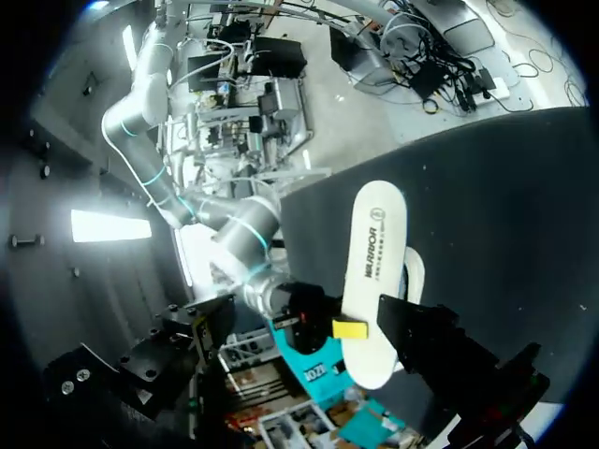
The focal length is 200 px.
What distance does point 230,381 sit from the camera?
2.974 m

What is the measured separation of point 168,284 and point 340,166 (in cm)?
473.6

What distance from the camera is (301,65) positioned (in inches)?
59.85

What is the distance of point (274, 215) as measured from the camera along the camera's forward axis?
1.333 ft

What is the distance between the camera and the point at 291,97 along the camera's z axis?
1.643 metres

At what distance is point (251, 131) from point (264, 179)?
3.867 ft

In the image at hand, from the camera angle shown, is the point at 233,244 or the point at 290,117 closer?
the point at 233,244

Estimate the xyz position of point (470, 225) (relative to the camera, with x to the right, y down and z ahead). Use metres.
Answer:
(0.204, -0.005, 0.182)

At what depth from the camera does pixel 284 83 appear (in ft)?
5.267

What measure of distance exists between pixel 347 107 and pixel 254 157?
232.6 cm

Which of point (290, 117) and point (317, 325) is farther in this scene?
point (290, 117)

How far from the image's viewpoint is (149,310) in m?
2.730

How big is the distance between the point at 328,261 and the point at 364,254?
1.121ft

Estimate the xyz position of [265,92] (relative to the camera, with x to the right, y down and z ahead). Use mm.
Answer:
(-411, -1418, 1650)

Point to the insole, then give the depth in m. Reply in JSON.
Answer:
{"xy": [373, 253], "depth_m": 0.186}

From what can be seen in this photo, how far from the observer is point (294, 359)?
2.300 ft

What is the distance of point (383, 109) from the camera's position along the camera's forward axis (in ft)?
3.224

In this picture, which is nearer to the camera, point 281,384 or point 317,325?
point 317,325
